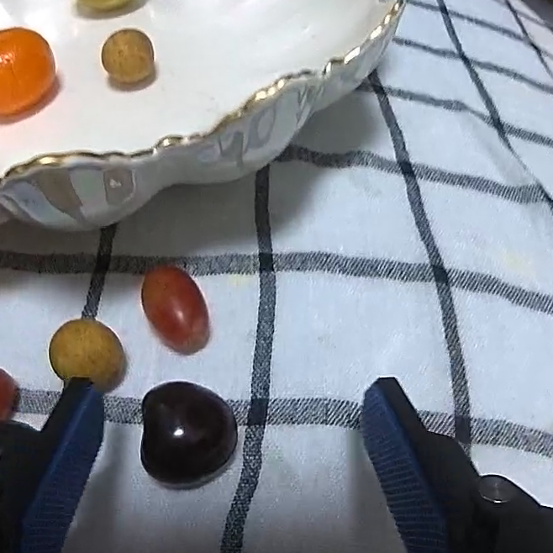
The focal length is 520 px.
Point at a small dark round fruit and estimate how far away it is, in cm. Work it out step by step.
Location: (190, 431)
Edge pixels: (143, 432), (237, 436)
Span in the image = sqrt((237 - 143)**2 + (436 - 432)**2) = 94 px
Actual span ~ 2.4 cm
Depth = focal length * actual span / span in the image = 520 * 2.4 / 94 = 13.3 cm
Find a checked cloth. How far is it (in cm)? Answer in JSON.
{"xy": [451, 234], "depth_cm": 17.9}
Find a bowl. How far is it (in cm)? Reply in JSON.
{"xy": [283, 14], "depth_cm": 25.7}
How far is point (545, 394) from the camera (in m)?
0.138
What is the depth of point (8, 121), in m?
0.229
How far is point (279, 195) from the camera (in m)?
0.198
